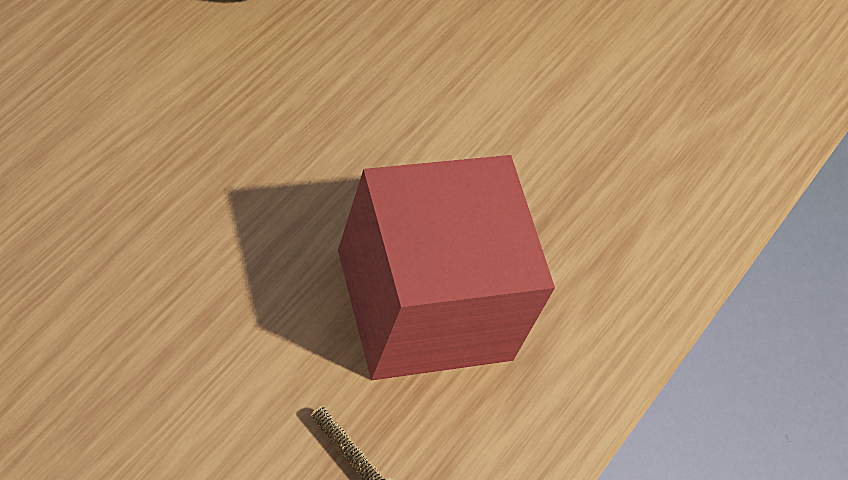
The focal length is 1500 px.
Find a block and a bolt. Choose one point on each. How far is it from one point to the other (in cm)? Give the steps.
Block: at (442, 265), depth ~ 48.7 cm
Bolt: at (345, 445), depth ~ 49.7 cm
Gap across the image ~ 6.8 cm
Depth gap = 49.7 - 48.7 = 1.0 cm
Total distance = sqrt(gap across the image**2 + depth gap**2) = sqrt(6.8**2 + 1.0**2) = 6.9 cm
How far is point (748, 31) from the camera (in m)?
0.65
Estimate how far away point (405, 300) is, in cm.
47.7
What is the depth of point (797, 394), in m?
1.33
